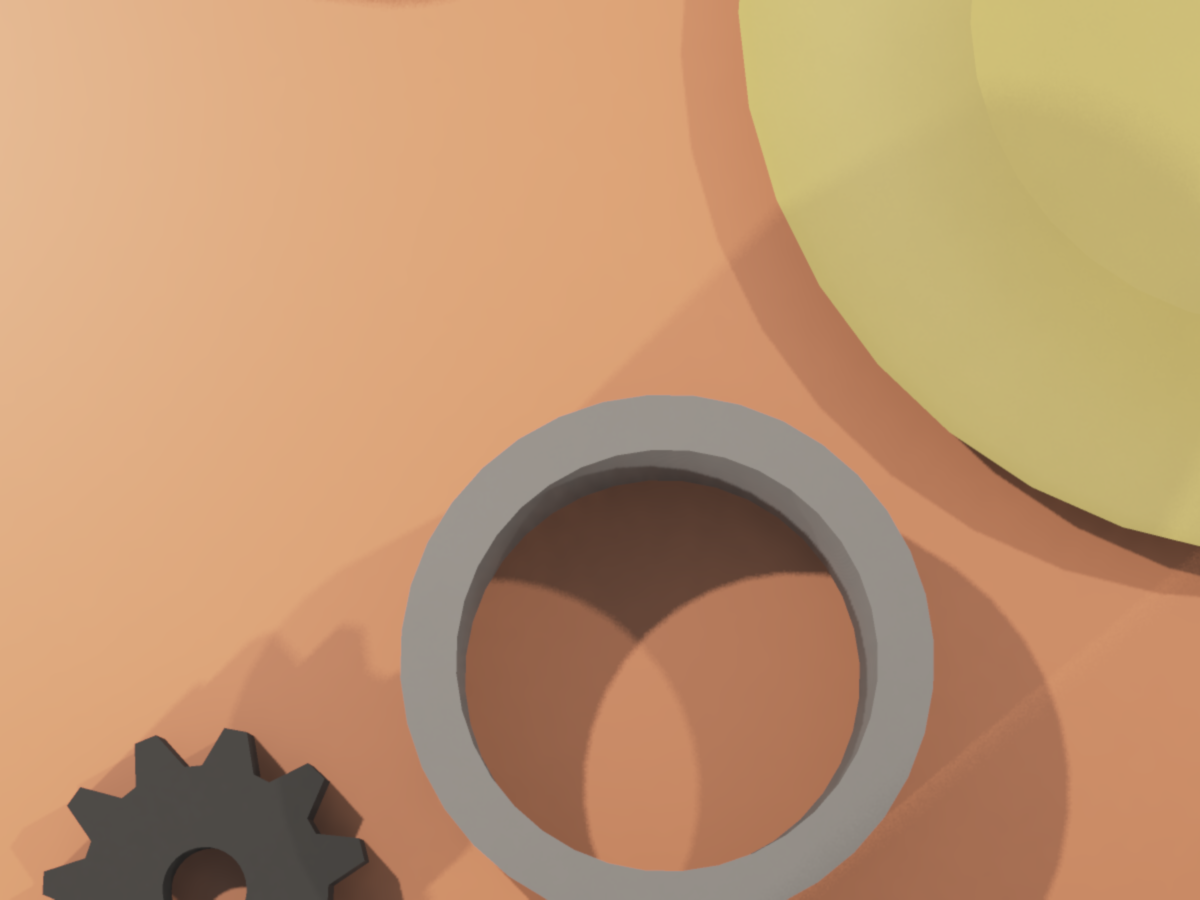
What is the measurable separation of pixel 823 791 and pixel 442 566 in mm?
94

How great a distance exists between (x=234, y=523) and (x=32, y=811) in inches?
2.65

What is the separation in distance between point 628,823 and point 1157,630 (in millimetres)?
108

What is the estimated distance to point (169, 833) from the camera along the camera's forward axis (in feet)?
2.336

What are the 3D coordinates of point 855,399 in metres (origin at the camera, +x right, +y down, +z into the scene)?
(0.050, -0.010, 0.738)

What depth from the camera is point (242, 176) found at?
0.744 m

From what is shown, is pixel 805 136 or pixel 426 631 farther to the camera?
pixel 805 136

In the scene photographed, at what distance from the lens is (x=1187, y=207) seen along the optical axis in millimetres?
739

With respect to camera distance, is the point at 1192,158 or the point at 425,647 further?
the point at 1192,158

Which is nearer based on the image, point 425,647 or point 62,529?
point 425,647

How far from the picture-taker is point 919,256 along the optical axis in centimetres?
72.9

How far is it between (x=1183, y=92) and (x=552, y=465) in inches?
5.99

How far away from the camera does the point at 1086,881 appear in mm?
727

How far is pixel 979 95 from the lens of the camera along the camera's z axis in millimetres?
741

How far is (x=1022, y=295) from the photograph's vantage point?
2.398ft

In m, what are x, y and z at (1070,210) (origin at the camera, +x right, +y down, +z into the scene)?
(0.091, -0.047, 0.739)

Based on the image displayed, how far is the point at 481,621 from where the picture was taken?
0.733 metres

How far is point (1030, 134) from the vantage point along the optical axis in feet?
2.430

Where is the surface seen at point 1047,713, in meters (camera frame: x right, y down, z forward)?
(0.086, 0.051, 0.731)

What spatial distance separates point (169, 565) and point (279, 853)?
0.204 feet

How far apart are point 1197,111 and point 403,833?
0.683 ft
